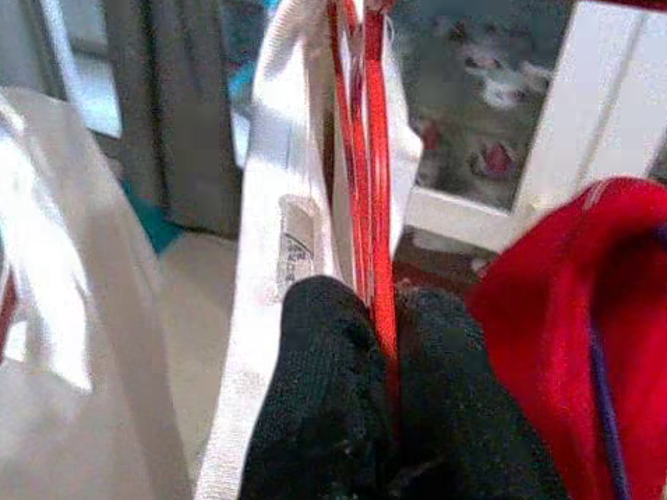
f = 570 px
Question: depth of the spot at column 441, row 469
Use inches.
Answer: 2.4 inches

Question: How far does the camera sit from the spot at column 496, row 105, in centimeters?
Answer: 70.2 centimeters

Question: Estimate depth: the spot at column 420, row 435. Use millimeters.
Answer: 65 millimeters

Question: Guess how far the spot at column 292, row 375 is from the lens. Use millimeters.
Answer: 67 millimeters

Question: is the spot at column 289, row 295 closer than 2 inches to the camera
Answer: No

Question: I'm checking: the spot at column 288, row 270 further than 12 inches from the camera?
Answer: No

